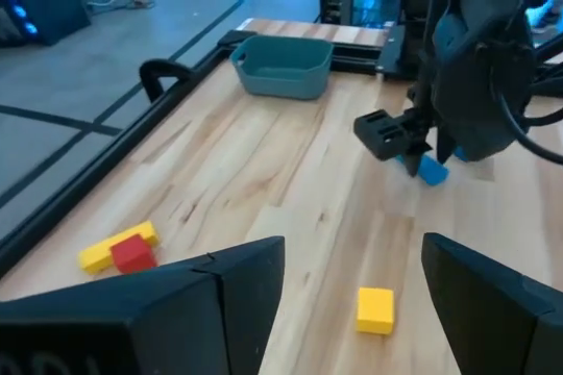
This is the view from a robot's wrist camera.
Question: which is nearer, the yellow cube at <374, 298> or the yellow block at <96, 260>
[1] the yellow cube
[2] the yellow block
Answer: [1] the yellow cube

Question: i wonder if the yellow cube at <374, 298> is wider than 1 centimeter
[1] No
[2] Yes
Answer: [2] Yes

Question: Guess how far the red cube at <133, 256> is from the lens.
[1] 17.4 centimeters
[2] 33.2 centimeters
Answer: [2] 33.2 centimeters

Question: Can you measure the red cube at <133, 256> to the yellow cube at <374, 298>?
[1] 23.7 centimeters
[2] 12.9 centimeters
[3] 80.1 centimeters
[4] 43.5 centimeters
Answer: [1] 23.7 centimeters

